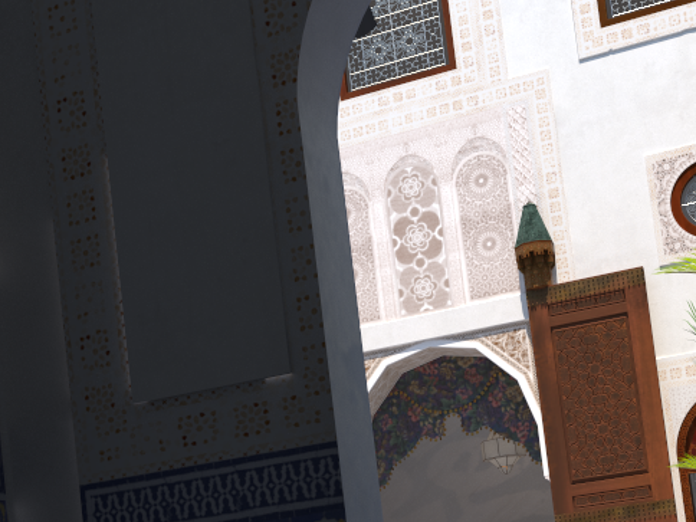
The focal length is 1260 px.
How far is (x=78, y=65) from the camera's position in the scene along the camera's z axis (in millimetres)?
2030

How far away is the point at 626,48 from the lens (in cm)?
663

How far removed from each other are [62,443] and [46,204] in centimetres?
37

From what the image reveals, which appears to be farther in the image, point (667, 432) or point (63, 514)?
point (667, 432)

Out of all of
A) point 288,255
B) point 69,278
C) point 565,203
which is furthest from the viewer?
point 565,203

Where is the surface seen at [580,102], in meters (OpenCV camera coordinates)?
(1.15, -0.76, 6.64)

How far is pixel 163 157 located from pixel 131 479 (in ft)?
1.57

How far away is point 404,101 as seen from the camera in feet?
22.9

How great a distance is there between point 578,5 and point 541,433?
2145 mm

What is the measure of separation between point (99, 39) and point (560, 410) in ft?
15.0

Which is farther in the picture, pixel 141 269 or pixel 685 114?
pixel 685 114

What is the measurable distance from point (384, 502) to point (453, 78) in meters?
3.29

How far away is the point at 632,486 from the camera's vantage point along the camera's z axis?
6016 millimetres

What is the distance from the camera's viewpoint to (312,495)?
1.73m

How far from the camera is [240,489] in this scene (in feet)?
5.82

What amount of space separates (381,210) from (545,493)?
2712 millimetres

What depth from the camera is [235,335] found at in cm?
182

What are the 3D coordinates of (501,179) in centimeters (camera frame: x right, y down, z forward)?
(78, -40, 669)

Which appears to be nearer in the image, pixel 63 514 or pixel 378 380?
pixel 63 514

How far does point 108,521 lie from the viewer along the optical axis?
1836 mm

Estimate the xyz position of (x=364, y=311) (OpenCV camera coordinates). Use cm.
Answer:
(9, 27, 678)

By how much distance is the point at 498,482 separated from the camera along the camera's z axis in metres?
8.64

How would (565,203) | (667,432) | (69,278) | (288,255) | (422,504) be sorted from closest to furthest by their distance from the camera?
(288,255)
(69,278)
(667,432)
(565,203)
(422,504)
